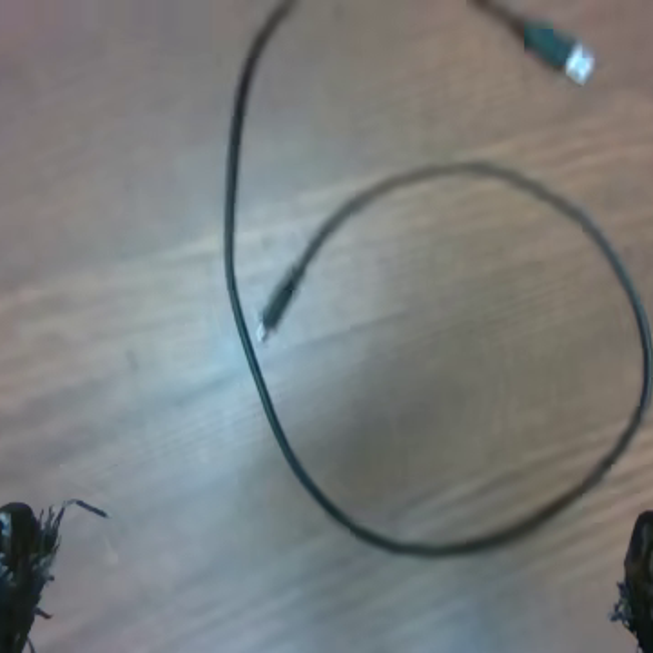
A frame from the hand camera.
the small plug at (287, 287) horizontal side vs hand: left
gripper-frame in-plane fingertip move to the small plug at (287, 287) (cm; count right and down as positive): -3.1, 3.8
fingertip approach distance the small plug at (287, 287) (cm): 21.3
